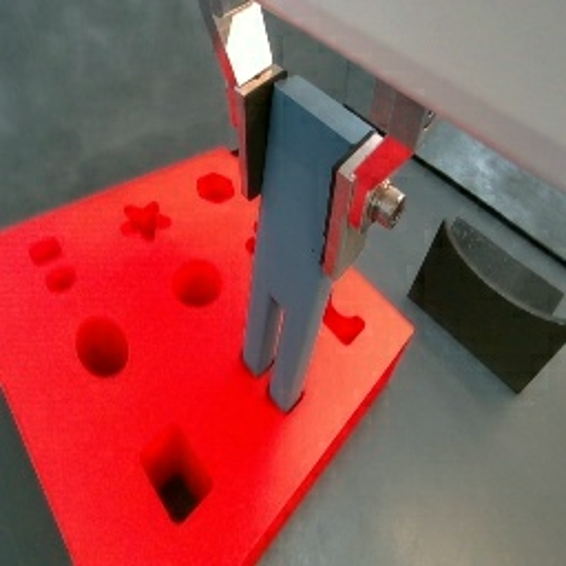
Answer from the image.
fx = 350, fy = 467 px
The spot at pixel x=277, y=226 is how far from the spot at pixel x=436, y=273? Give it in cm. Return JSON.
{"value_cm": 23.6}
The spot at pixel x=476, y=399 or the spot at pixel x=147, y=547, farther from camera? Return JSON.
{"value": "spot at pixel x=476, y=399"}
Which is the more faraway one, the spot at pixel x=277, y=226 or the spot at pixel x=547, y=454? Return JSON.
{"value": "spot at pixel x=547, y=454"}
The spot at pixel x=436, y=273 is less than 20 cm from camera, true? Return JSON.
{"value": false}
